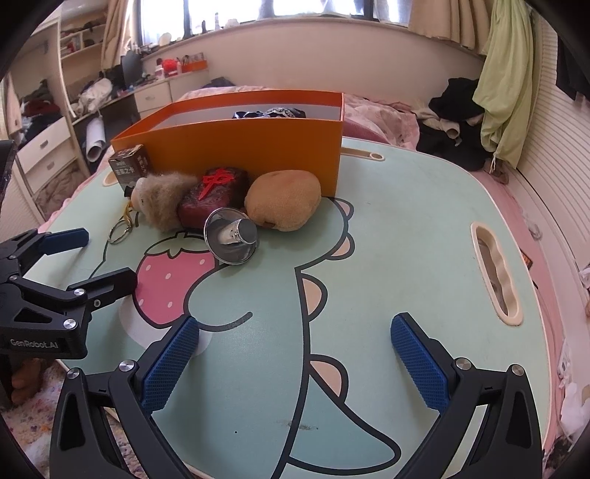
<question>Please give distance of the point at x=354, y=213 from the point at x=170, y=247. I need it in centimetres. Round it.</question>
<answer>14</answer>
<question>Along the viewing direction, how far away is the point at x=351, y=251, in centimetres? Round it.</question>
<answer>15</answer>
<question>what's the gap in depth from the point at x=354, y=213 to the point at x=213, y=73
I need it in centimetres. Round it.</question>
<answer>99</answer>
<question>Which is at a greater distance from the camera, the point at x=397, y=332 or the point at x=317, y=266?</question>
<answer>point at x=317, y=266</answer>
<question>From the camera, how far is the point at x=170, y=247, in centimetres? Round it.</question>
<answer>15</answer>
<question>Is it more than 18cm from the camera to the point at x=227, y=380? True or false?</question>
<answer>false</answer>
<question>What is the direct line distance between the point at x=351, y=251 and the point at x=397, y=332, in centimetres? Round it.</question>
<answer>6</answer>
